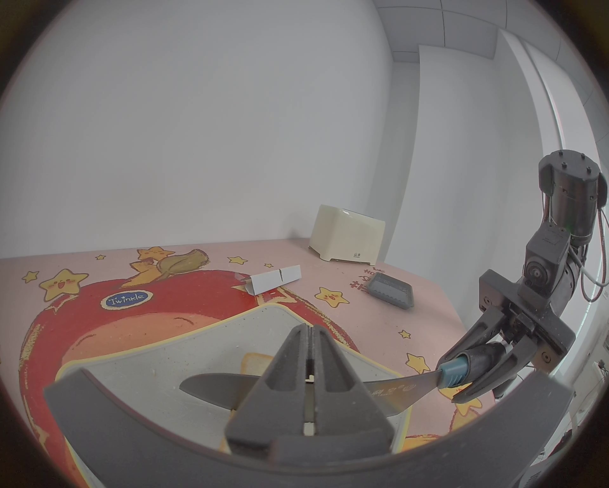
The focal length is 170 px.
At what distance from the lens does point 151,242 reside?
0.259 meters

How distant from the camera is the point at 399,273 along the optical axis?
21.11 inches

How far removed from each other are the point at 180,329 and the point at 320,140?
2.387ft

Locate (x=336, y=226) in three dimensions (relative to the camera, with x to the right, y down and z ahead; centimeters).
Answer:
(8.7, -4.8, 46.4)

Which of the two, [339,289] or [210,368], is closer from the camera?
[210,368]

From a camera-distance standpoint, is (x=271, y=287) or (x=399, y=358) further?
(x=271, y=287)

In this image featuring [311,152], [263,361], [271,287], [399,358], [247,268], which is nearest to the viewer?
[263,361]

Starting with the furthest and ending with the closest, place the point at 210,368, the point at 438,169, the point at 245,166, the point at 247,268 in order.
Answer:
the point at 438,169
the point at 245,166
the point at 247,268
the point at 210,368

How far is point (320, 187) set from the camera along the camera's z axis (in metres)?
0.724

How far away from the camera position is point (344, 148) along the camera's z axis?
80.1 cm

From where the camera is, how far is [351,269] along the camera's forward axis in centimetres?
46.1

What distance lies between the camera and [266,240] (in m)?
0.528

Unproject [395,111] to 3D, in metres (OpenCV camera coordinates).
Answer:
(0.768, -1.129, 1.073)

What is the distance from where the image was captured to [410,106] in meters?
1.003

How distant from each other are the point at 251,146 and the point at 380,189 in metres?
1.213

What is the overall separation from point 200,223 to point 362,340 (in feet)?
1.279

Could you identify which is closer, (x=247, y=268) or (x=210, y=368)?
(x=210, y=368)

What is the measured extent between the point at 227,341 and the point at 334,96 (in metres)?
0.898

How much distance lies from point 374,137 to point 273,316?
4.695ft

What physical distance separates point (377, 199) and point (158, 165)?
4.658ft

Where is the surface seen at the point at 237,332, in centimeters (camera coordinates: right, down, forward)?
(-7.0, 9.2, 15.2)

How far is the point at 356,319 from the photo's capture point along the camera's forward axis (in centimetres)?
23.0

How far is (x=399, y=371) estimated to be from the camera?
0.139 m
